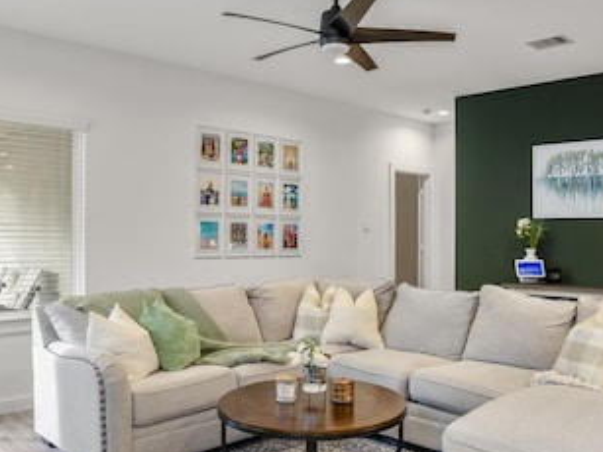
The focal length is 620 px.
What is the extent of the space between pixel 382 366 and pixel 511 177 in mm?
3232

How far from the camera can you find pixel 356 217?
7.07m

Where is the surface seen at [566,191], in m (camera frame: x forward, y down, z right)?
(5.64, -0.32, 2.49)

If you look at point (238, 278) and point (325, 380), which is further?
point (238, 278)

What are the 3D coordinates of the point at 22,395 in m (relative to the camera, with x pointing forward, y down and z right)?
(4.55, 1.22, -1.98)

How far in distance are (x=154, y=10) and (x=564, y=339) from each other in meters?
3.27

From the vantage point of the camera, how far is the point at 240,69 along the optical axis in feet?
18.4

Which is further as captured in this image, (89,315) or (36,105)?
(36,105)

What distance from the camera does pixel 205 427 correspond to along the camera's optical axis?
11.2 ft

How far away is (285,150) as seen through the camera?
20.7 feet

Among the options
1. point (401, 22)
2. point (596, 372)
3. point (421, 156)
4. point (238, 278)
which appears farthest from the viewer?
point (421, 156)

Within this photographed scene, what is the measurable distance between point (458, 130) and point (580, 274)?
6.51 feet

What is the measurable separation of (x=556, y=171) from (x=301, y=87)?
2.62 metres

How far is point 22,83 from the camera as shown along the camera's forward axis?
15.1 feet

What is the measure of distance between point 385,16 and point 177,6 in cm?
135

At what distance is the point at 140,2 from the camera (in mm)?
3991

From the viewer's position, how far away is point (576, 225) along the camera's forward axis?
5.61m

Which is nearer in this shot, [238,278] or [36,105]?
[36,105]

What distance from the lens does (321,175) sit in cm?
670

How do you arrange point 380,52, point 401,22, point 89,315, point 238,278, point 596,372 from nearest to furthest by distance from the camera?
point 596,372
point 89,315
point 401,22
point 380,52
point 238,278

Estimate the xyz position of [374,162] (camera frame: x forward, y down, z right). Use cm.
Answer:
(733, -76, 88)

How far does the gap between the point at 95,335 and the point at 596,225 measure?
4376 millimetres

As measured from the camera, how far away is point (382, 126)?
293 inches
